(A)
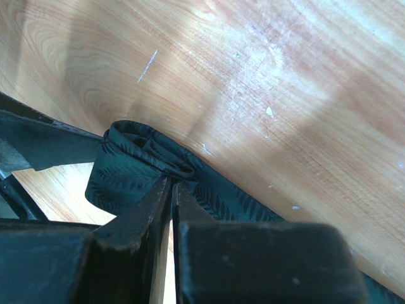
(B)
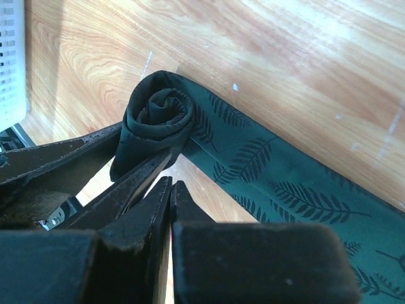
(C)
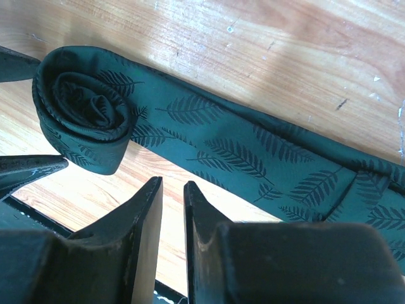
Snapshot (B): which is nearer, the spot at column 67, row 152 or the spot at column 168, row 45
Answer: the spot at column 67, row 152
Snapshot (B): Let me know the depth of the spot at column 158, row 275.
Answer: 8.4 cm
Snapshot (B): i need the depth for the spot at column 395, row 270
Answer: 12.0 cm
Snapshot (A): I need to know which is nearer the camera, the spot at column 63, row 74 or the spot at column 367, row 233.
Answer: the spot at column 367, row 233
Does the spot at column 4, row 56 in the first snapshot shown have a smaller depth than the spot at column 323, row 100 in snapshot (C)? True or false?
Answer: false
